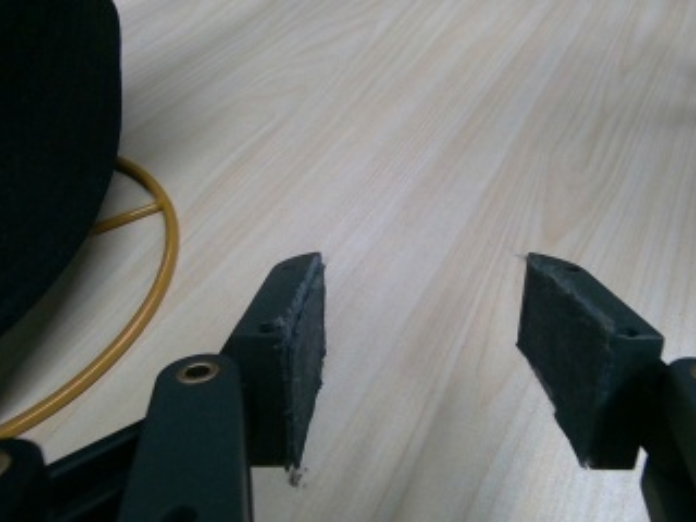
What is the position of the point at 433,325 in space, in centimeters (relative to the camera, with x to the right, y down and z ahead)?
(3.3, 2.5, 17.9)

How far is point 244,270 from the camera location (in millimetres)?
200

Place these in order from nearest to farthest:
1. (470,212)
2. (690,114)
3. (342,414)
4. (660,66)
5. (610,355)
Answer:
(610,355), (342,414), (470,212), (690,114), (660,66)

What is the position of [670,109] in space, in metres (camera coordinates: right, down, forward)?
(0.185, -0.087, 0.256)

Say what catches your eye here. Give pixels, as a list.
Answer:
- ring (155, 262)

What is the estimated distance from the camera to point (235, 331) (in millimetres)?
77

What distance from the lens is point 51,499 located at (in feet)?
0.198

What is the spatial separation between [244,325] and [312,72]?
0.817ft

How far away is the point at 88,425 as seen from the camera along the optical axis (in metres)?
0.163

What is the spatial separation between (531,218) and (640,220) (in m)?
0.050

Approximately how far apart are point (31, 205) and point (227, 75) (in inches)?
6.71

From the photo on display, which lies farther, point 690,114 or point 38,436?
point 690,114

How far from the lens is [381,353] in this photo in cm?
17.3

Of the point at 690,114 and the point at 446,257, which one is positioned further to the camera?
the point at 690,114

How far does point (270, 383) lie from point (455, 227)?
0.150 meters

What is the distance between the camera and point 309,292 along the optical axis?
0.307 feet

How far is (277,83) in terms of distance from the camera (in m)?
0.286

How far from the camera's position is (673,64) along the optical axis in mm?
285
